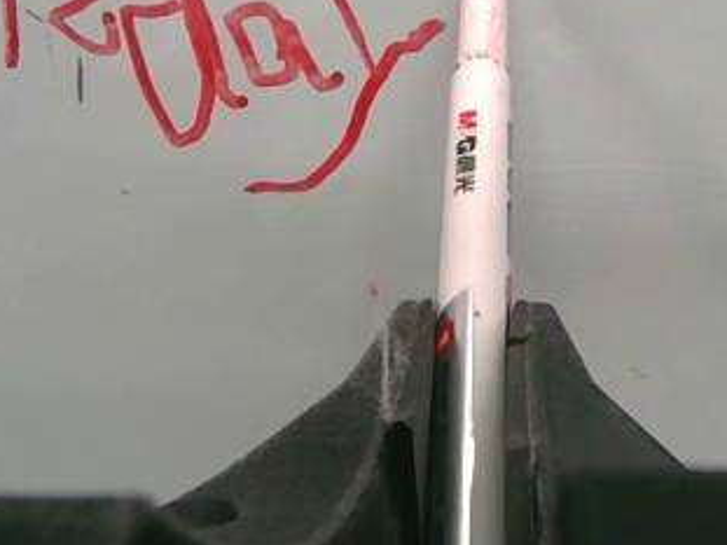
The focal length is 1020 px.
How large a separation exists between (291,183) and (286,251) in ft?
0.058

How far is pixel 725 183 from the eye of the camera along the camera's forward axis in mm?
201

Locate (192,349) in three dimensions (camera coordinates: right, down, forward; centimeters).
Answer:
(-4.0, 1.8, 25.8)

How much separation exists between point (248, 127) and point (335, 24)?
32 mm

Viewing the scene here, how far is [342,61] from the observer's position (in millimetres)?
207

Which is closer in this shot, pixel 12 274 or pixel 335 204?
pixel 335 204

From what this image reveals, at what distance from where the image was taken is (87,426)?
0.923 feet

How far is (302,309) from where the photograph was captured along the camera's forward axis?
24.4 centimetres

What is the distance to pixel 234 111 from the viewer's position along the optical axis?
0.719ft

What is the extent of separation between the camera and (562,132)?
20.3cm

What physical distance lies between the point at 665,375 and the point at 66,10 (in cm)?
15.2

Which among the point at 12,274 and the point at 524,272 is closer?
the point at 524,272

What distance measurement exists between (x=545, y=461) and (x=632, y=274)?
0.463 ft

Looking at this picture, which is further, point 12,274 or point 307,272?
point 12,274

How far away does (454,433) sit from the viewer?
0.115 meters

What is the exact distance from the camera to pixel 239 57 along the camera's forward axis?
8.34 inches

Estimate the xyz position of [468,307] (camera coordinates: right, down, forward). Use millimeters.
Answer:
(14, 4, 132)

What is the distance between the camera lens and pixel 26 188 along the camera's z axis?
243mm

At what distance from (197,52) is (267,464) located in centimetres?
13.9

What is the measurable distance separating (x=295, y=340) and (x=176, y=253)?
0.034 meters

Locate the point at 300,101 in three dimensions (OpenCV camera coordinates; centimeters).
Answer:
(-1.2, -3.6, 21.4)
